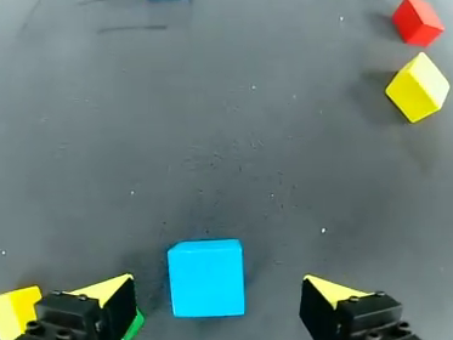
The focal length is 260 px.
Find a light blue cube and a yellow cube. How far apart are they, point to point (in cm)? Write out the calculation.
Light blue cube: at (203, 267), depth ≈ 9.8 cm
Yellow cube: at (417, 89), depth ≈ 11.0 cm
Difference in the image plane ≈ 15.4 cm
Depth difference = 11.0 - 9.8 = 1.2 cm
Straight-line distance = √(difference in the image plane² + depth difference²) = √(15.4² + 1.2²) = 15.4 cm
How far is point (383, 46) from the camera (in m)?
0.14
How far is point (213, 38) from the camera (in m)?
0.14
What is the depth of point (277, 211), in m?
0.13
